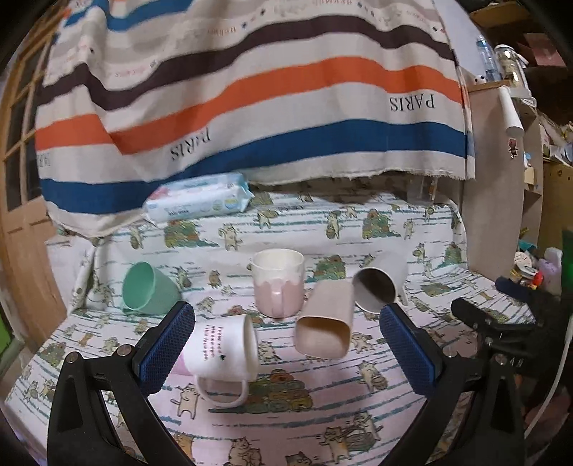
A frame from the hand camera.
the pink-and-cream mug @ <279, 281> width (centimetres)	7.6
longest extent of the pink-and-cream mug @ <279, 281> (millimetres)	117
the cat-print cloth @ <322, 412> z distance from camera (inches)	6.7
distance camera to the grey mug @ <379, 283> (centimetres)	39.7
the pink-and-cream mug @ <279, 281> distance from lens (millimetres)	307
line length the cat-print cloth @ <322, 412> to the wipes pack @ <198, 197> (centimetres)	37.3
